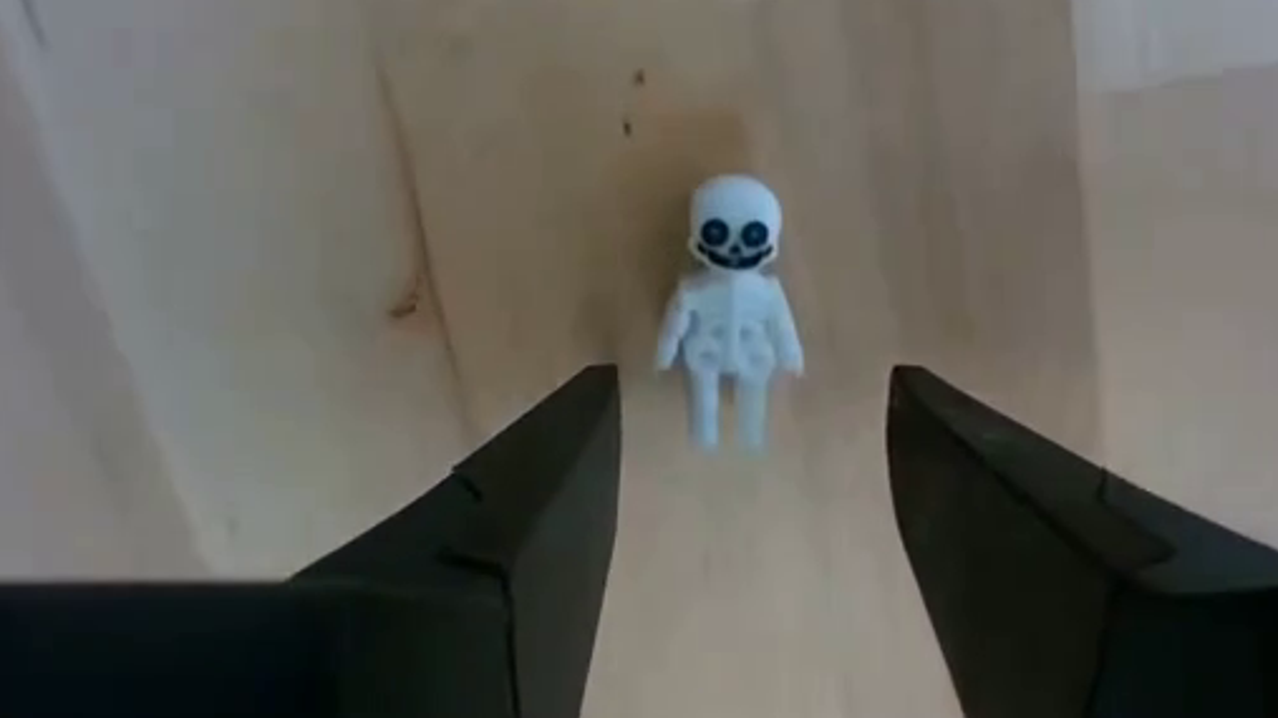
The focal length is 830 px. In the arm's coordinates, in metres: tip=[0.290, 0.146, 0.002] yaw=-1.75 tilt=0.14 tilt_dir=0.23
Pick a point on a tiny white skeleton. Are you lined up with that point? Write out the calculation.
Tiny white skeleton: at (732, 306)
Spot straight below the gripper: (774, 416)
Error right in the picture ≈ -0.005 m
Error up in the picture ≈ 0.016 m
Picture right, in the arm's axes = (cos(yaw), sin(yaw)) = (cos(-1.75), sin(-1.75)) = (-0.178, -0.984)
Picture up, in the arm's axes = (-sin(yaw), cos(yaw)) = (0.984, -0.178)
Move = error right × picture right + error up × picture up = -0.005 × (-0.178, -0.984) + 0.016 × (0.984, -0.178) = (0.017, 0.002) m
New position = tip + move = (0.290, 0.146) + (0.017, 0.002) = (0.307, 0.148) m
Length of the move = √(0.017² + 0.002²) = 0.017 m
Lined up (within 0.02 m)? 0.017 < 0.02, so yes
